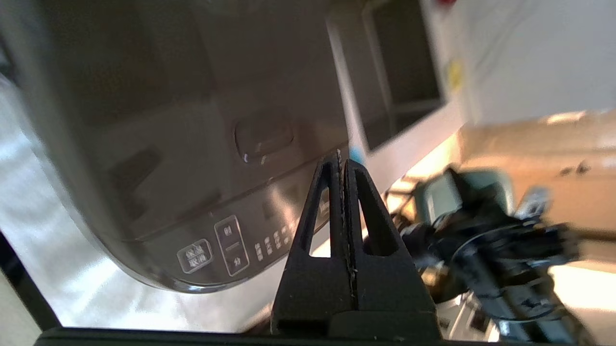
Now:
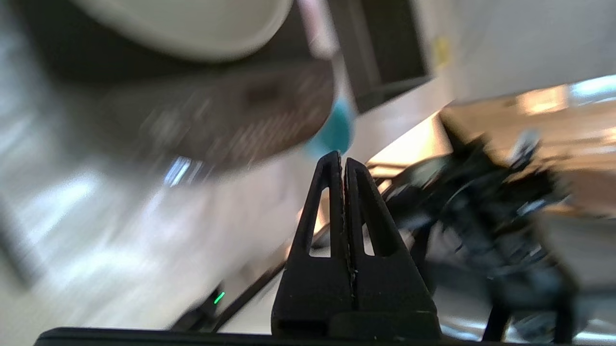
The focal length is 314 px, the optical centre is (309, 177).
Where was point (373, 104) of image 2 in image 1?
[385, 135]
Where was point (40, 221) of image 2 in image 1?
[73, 302]
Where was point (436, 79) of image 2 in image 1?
[451, 102]
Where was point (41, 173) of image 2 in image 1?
[74, 256]
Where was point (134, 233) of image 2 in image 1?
[157, 302]
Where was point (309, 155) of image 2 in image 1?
hidden
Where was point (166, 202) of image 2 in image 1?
hidden
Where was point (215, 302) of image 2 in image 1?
out of view
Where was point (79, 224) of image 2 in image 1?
[108, 299]
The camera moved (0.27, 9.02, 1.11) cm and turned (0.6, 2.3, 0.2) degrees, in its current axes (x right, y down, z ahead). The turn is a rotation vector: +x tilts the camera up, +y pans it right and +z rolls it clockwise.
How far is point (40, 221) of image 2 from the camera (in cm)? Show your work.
Same point in image 1: (73, 302)
Lens distortion: small
Corrected for the turn = (73, 302) rotated by (-0.6, -2.3, -0.2) degrees = (52, 311)
Disparity in y = 311 - 221 = 90 px
Pixels from centre = 311 - 177 = 134 px
Depth = (focal length × move down - pixels from centre × move ahead) / disparity = (314 × 9.02 - 134 × 1.11) / 90 = (2832.28 - 148.74) / 90 = 2683.54 / 90 = 29.8 cm
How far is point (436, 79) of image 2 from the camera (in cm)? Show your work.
Same point in image 1: (451, 102)
Lens distortion: small
Corrected for the turn = (451, 102) rotated by (-0.6, -2.3, -0.2) degrees = (436, 106)
Disparity in y = 106 - 79 = 27 px
Pixels from centre = 106 - 177 = -71 px
Depth = (focal length × move down - pixels from centre × move ahead) / disparity = (314 × 9.02 - (-71) × 1.11) / 27 = (2832.28 - (-78.81)) / 27 = 2911.09 / 27 = 107.8 cm
